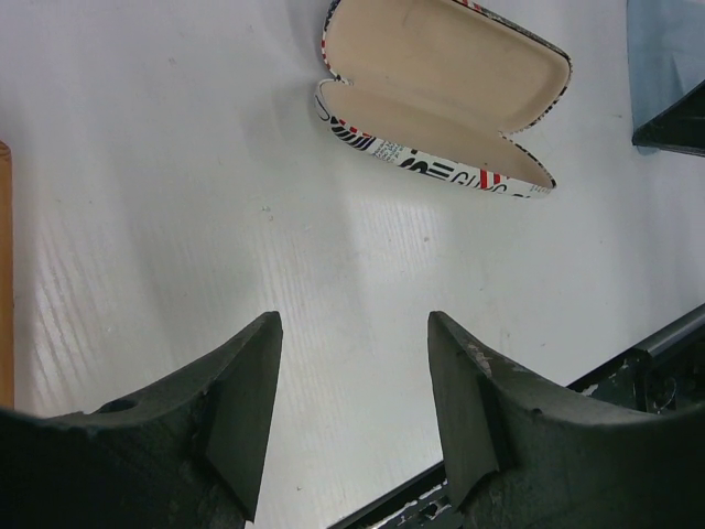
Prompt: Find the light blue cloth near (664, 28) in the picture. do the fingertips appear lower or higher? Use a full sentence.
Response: In the picture, the fingertips appear lower than the light blue cloth near (664, 28).

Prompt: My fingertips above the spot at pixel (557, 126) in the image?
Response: No.

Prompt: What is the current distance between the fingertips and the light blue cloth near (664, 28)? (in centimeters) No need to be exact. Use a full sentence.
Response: The gap between the jaw tips and the light blue cloth is about 43 centimeters.

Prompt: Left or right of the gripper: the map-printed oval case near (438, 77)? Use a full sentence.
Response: Horizontally, the map-printed oval case is offset from the gripper to the right.

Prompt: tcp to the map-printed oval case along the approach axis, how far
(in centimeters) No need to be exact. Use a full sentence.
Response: In the pointing direction, the distance still to close between the jaws and the map-printed oval case is 17 centimeters.

